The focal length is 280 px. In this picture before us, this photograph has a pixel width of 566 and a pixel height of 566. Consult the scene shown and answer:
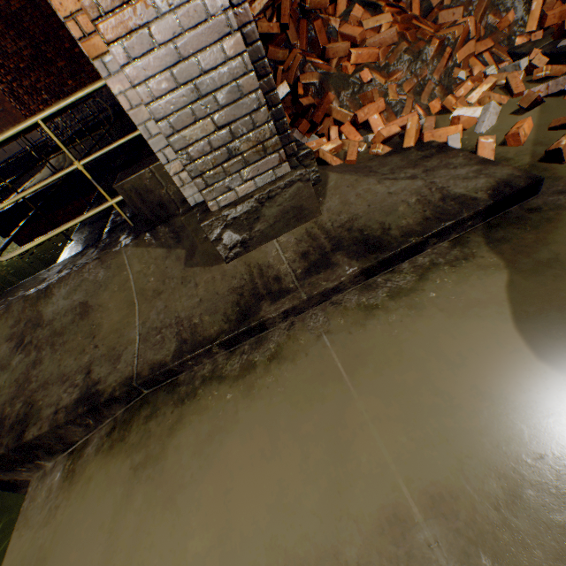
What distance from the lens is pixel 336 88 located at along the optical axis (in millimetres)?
3102

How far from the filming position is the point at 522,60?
9.59 ft

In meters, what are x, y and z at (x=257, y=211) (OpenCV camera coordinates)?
(-0.19, -0.52, 2.08)

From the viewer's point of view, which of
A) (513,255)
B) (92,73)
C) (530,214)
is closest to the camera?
(513,255)

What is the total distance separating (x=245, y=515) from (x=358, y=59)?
13.2ft

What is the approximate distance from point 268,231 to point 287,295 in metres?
0.60

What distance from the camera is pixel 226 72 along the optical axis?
1.62m

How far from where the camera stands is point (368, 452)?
4.07ft

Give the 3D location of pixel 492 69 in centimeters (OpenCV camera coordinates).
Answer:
(229, -234, 310)

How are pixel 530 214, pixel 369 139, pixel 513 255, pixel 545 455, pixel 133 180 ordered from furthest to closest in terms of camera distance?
pixel 369 139
pixel 133 180
pixel 530 214
pixel 513 255
pixel 545 455

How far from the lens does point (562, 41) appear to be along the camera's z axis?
2850 millimetres

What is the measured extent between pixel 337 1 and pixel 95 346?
4.65m

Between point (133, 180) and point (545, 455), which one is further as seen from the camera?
point (133, 180)

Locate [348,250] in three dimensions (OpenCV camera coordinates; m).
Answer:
(0.45, -0.22, 1.95)

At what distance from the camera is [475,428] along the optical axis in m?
1.16

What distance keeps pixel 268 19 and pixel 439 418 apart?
4.25 m

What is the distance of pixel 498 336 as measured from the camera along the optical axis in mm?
1362

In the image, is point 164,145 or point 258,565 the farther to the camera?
point 164,145

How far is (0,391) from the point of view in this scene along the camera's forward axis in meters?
2.28

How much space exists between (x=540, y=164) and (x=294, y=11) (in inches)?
119

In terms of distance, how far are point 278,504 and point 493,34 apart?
195 inches

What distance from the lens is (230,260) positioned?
2.27 meters
